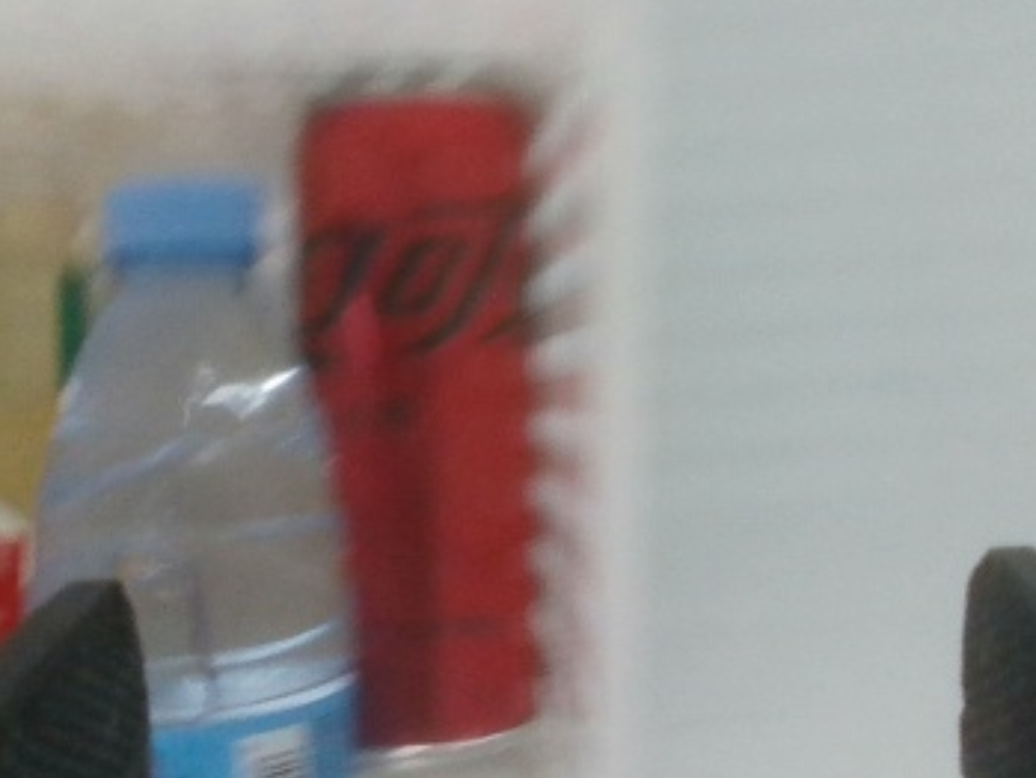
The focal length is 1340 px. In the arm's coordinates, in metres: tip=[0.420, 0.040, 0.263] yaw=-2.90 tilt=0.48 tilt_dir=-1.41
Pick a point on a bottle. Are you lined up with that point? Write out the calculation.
Bottle: at (185, 509)
Going straight down, the gripper lands at: (514, 560)
Gap right in the picture ≈ -0.059 m
Gap up in the picture ≈ 0.016 m
Picture right, in the arm's axes = (cos(yaw), sin(yaw)) = (cos(-2.90), sin(-2.90)) = (-0.971, -0.239)
Picture up, in the arm's axes = (-sin(yaw), cos(yaw)) = (0.239, -0.971)
Move = gap right · picture right + gap up · picture up = -0.059 · (-0.971, -0.239) + 0.016 · (0.239, -0.971) = (0.061, -0.001) m
Target = tip + move = (0.420, 0.040) + (0.061, -0.001) = (0.481, 0.039) m
Length of the move = √(0.061² + (-0.001)²) = 0.061 m
Lined up (within 0.02 m)? 0.061 ≥ 0.02, so no
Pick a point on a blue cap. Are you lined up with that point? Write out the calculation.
Blue cap: at (179, 221)
Going straight down, the gripper lands at: (514, 560)
Gap right in the picture ≈ -0.061 m
Gap up in the picture ≈ 0.069 m
Picture right, in the arm's axes = (cos(yaw), sin(yaw)) = (cos(-2.90), sin(-2.90)) = (-0.971, -0.239)
Picture up, in the arm's axes = (-sin(yaw), cos(yaw)) = (0.239, -0.971)
Move = gap right · picture right + gap up · picture up = -0.061 · (-0.971, -0.239) + 0.069 · (0.239, -0.971) = (0.076, -0.052) m
Target = tip + move = (0.420, 0.040) + (0.076, -0.052) = (0.496, -0.012) m
Length of the move = √(0.076² + (-0.052)²) = 0.092 m
Lined up (within 0.02 m)? 0.092 ≥ 0.02, so no
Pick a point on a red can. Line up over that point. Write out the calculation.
Red can: at (411, 161)
Going straight down, the gripper lands at: (514, 560)
Gap right in the picture ≈ -0.020 m
Gap up in the picture ≈ 0.090 m
Picture right, in the arm's axes = (cos(yaw), sin(yaw)) = (cos(-2.90), sin(-2.90)) = (-0.971, -0.239)
Picture up, in the arm's axes = (-sin(yaw), cos(yaw)) = (0.239, -0.971)
Move = gap right · picture right + gap up · picture up = -0.020 · (-0.971, -0.239) + 0.090 · (0.239, -0.971) = (0.041, -0.083) m
Target = tip + move = (0.420, 0.040) + (0.041, -0.083) = (0.461, -0.043) m
Length of the move = √(0.041² + (-0.083)²) = 0.093 m
Lined up before moving (within 0.02 m)? 0.093 ≥ 0.02, so no
